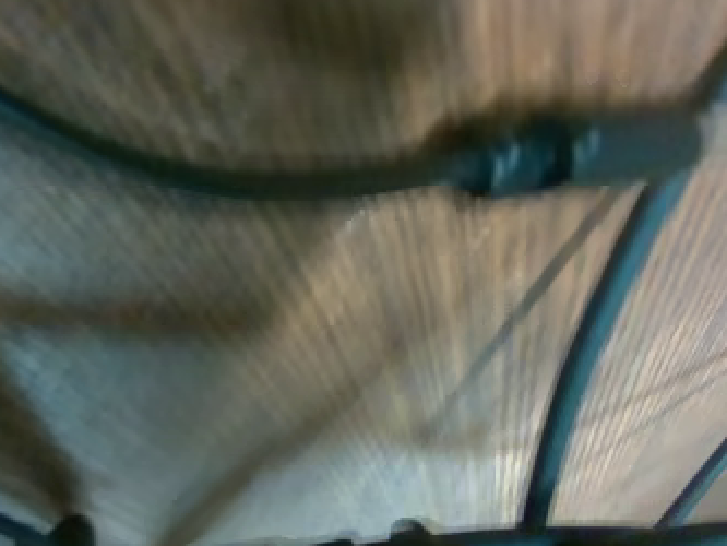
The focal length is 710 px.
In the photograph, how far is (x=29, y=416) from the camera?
0.07 meters

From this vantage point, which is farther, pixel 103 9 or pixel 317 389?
pixel 317 389

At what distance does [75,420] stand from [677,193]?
0.09 meters

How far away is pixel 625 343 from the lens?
0.482ft

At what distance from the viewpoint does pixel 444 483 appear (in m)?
0.16

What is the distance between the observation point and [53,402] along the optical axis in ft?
0.23

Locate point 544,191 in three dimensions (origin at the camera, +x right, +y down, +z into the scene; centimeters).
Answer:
(2.0, -0.9, 8.6)

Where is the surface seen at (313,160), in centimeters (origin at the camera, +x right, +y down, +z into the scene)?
(-0.5, -1.0, 6.4)

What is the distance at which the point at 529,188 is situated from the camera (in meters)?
0.08

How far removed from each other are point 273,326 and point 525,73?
3.7 centimetres

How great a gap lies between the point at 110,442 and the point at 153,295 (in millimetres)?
25

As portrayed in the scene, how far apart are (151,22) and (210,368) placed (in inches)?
1.73

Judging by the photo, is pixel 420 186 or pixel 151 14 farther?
pixel 420 186

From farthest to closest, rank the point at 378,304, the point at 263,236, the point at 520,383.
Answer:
the point at 520,383 > the point at 378,304 > the point at 263,236

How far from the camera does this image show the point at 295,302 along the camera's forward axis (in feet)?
0.26

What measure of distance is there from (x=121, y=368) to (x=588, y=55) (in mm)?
57

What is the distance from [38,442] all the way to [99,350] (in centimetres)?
1.6

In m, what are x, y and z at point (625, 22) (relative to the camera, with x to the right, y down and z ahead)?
(0.024, -0.024, 0.073)

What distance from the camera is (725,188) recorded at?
0.375 feet

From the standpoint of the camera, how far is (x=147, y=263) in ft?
0.21

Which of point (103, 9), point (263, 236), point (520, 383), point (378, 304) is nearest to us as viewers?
point (103, 9)

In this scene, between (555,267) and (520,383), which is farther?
(520,383)

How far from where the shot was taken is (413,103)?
66mm
